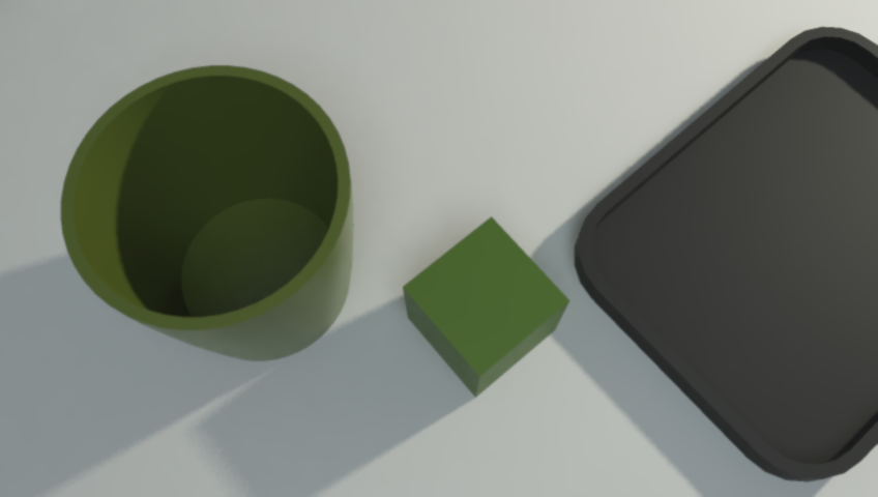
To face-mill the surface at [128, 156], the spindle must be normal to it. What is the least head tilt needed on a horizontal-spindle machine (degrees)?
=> 5 deg
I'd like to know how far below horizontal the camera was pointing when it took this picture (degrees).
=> 70 deg
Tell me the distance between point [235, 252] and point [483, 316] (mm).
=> 102 millimeters
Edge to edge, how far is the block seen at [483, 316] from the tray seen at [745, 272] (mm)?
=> 18 millimeters
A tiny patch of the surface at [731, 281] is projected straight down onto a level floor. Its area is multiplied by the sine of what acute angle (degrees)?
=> 90 deg
